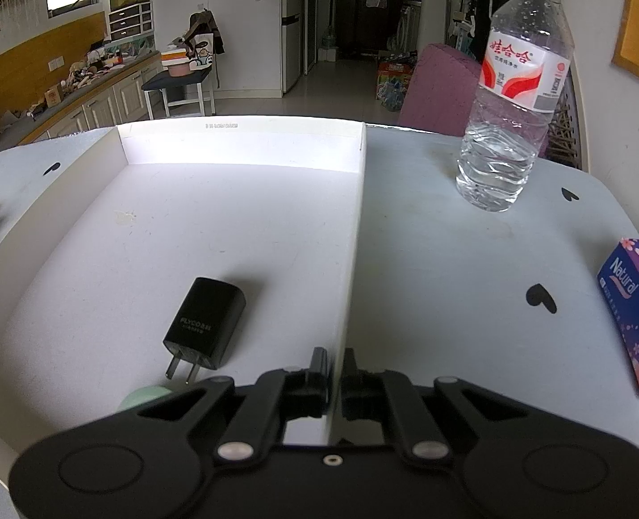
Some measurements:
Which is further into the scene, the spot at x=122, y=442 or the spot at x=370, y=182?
spot at x=370, y=182
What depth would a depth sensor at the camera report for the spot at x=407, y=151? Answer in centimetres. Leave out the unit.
33.9
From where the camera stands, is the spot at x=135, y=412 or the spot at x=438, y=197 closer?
spot at x=135, y=412
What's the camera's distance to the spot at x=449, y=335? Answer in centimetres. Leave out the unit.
18.4
